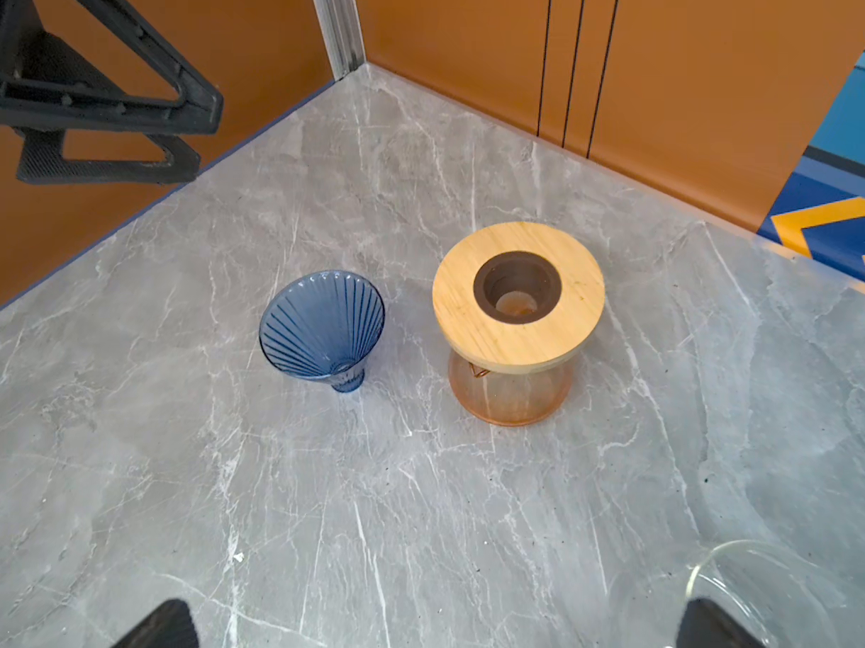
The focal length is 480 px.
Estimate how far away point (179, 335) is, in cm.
46.9
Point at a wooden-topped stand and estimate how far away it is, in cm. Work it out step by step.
Pixel: (519, 292)
Opposite edges: (469, 411), (547, 226)
Apparent span = √((547 − 469)² + (411 − 226)²) = 201 px
True span ≈ 15.0 cm
Depth = focal length × true span ÷ apparent span = 480 × 15.0 ÷ 201 = 35.8 cm
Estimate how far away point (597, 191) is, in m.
0.53
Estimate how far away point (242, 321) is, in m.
0.47
